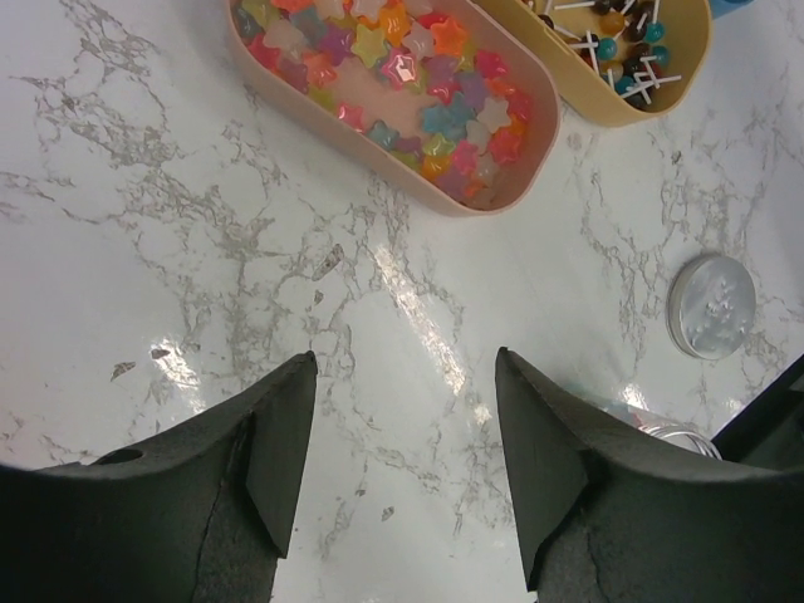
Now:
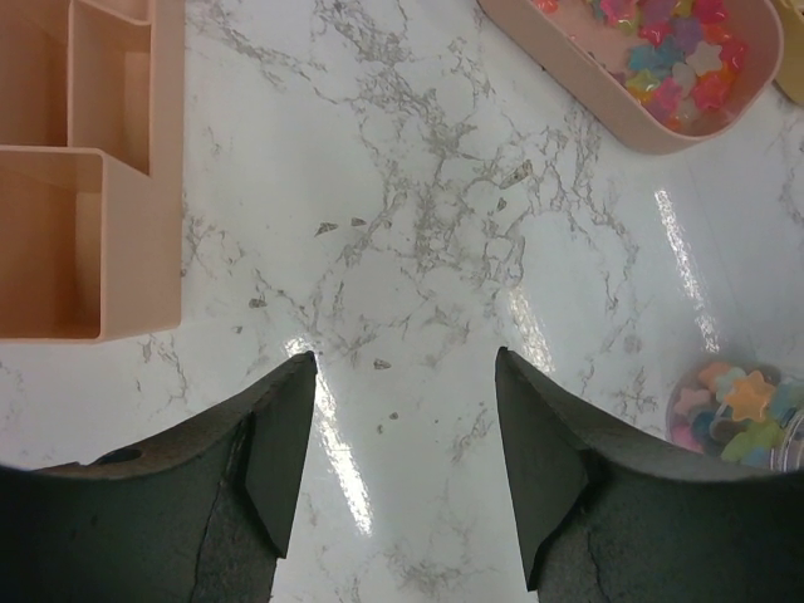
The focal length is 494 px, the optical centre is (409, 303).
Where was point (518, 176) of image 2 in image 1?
[330, 263]
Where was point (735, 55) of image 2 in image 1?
[522, 108]
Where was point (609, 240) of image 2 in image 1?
[434, 307]
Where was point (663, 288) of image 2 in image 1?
[492, 340]
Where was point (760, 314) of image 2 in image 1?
[579, 341]
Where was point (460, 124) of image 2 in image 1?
[255, 220]
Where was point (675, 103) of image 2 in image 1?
[474, 162]
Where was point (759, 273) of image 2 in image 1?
[573, 304]
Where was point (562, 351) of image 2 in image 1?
[407, 425]
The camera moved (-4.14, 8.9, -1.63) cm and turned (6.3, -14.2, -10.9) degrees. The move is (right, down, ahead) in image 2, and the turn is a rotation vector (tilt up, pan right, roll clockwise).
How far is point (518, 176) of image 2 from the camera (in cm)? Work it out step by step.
Same point in image 1: (330, 263)
Lens distortion: small
Without the rotation = (330, 263) rotated by (-6.3, 14.2, 10.9) degrees = (456, 315)
Shift in y = 315 − 176 = 139 px
Pixels from centre = 315 − 303 = 12 px
Depth = (focal length × move down − pixels from centre × move ahead) ÷ shift = (494 × 8.9 − 12 × (-1.63)) ÷ 139 = (4396.6 − (-19.56)) ÷ 139 = 4416.16 ÷ 139 = 31.8 cm
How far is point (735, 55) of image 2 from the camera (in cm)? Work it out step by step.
Same point in image 1: (522, 108)
Lens distortion: small
Without the rotation = (522, 108) rotated by (-6.3, 14.2, 10.9) degrees = (688, 190)
Shift in y = 190 − 55 = 135 px
Pixels from centre = 190 − 303 = -113 px
Depth = (focal length × move down − pixels from centre × move ahead) ÷ shift = (494 × 8.9 − (-113) × (-1.63)) ÷ 135 = (4396.6 − 184.19) ÷ 135 = 4212.41 ÷ 135 = 31.2 cm
